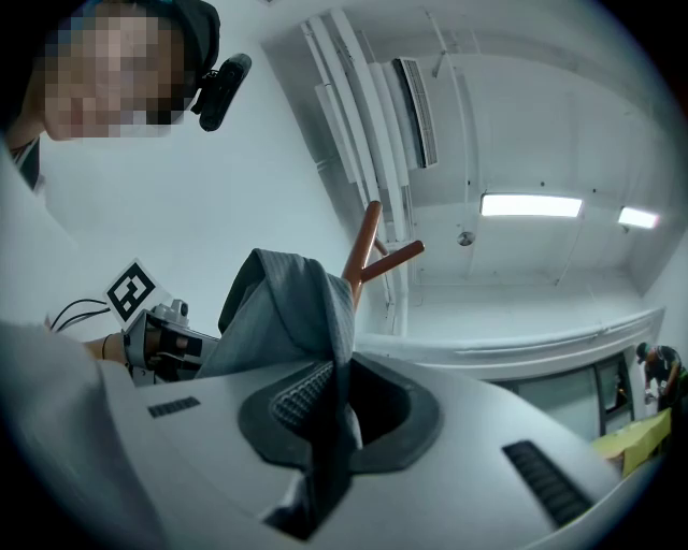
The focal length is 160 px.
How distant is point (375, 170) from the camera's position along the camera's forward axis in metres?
1.084

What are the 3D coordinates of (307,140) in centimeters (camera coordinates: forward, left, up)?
(98.1, 27.2, 99.8)

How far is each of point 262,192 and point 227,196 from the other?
0.629 feet

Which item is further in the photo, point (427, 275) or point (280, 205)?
point (427, 275)

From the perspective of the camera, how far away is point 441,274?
2.108m

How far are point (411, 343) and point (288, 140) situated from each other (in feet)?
6.126

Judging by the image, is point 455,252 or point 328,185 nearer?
point 328,185

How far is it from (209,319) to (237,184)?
21.73 inches

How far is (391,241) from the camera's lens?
58.68 inches

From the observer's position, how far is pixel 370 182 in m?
1.122

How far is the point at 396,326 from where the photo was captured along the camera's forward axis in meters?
1.812

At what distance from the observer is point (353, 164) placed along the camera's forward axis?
1.052 meters

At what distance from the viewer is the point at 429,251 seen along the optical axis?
194.1 cm

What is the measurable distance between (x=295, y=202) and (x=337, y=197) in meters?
0.585

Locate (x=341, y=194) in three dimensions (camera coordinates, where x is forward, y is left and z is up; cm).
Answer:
(142.9, 3.2, 75.0)

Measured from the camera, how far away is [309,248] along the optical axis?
1015 mm

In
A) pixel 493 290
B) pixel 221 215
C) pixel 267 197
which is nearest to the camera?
pixel 221 215
